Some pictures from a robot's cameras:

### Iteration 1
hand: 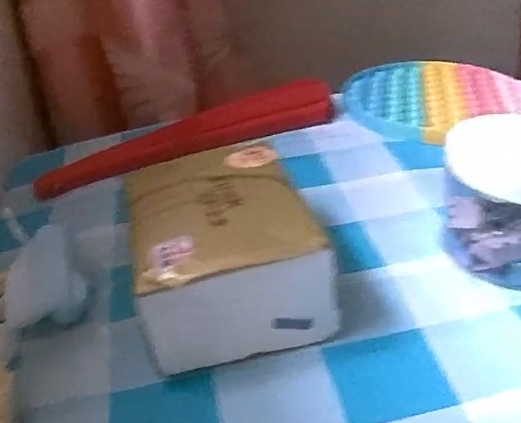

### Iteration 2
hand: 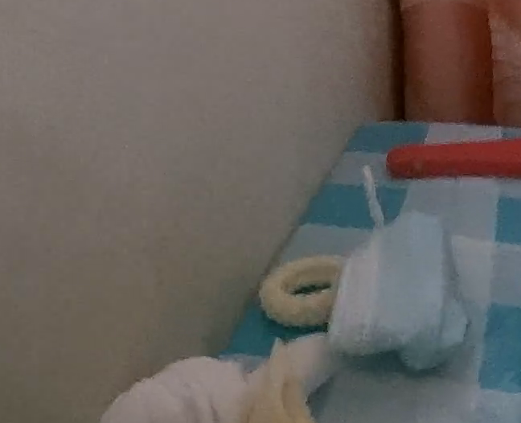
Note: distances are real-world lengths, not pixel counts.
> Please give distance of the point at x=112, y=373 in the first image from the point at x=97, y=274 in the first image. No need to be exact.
96 mm.
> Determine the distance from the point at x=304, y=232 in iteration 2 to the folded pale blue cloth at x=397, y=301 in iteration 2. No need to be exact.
130 mm.
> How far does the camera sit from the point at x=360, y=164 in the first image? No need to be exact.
475 mm.
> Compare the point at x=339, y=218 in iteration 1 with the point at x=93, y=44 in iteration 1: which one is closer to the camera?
The point at x=339, y=218 in iteration 1.
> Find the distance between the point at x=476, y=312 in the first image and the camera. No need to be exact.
310 mm.
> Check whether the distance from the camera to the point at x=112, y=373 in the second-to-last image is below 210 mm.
No.
